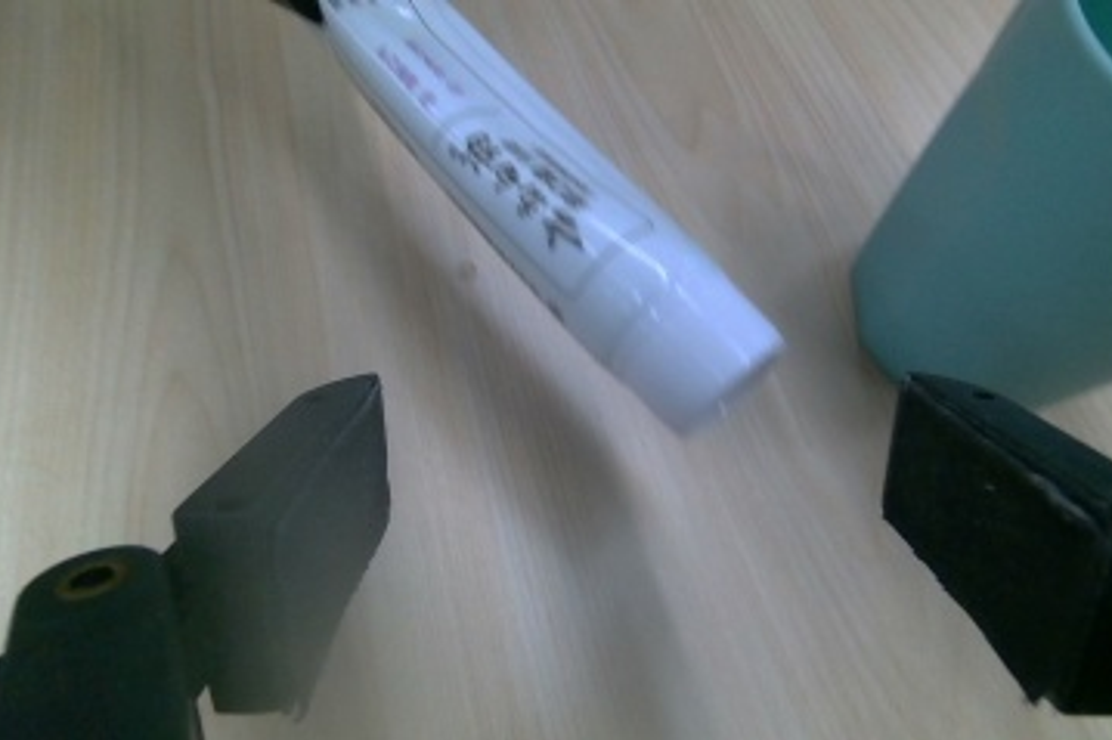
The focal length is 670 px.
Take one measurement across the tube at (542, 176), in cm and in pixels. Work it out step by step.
Actual span ≈ 2.7 cm
Opposite edges: (484, 231), (584, 138)
Span in pixels = √((584 − 484)² + (231 − 138)²) = 137 px
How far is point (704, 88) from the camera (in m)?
0.252
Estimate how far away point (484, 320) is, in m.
0.196
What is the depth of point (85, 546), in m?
0.154
